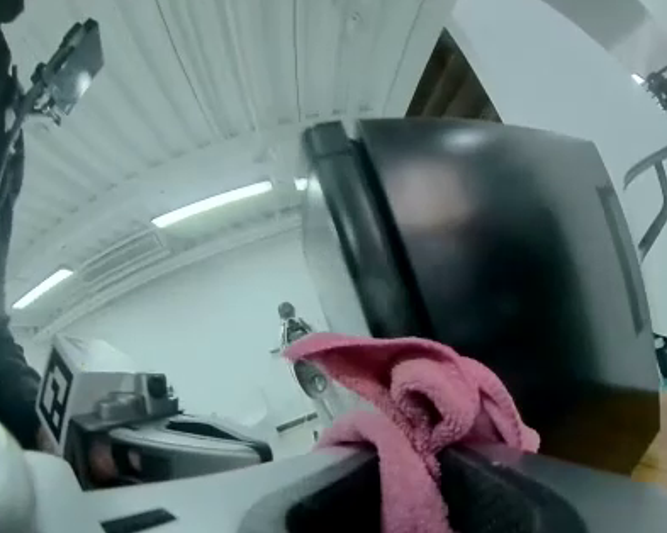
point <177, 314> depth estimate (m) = 3.57
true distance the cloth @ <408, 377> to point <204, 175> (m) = 2.90
